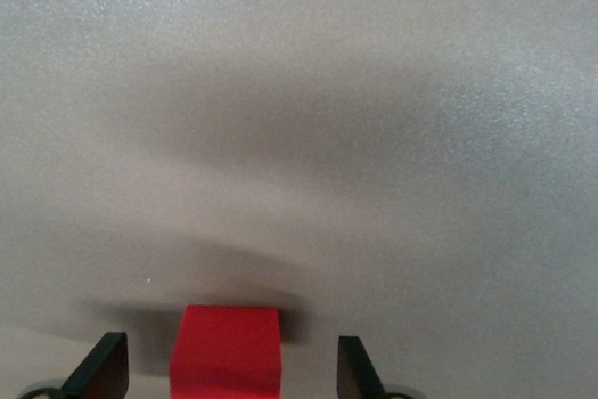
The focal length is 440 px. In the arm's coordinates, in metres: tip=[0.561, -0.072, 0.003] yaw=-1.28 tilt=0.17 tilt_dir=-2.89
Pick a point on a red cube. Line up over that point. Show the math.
Red cube: pixel (228, 381)
Going straight down, the gripper lands at: (232, 370)
Error right in the picture ≈ 0.001 m
Error up in the picture ≈ 0.017 m (measured parallel to the ground, though from here the point appears below the landing spot)
Picture right, in the arm's axes = (cos(yaw), sin(yaw)) = (cos(-1.28), sin(-1.28)) = (0.287, -0.958)
Picture up, in the arm's axes = (-sin(yaw), cos(yaw)) = (0.958, 0.287)
Move = error right × picture right + error up × picture up = 0.001 × (0.287, -0.958) + 0.017 × (0.958, 0.287) = (0.017, 0.004) m
Goal = tip + move = (0.561, -0.072) + (0.017, 0.004) = (0.578, -0.068) m
Length of the move = √(0.017² + 0.004²) = 0.017 m
Lined up to begin with (within 0.02 m)? 0.017 < 0.02, so yes
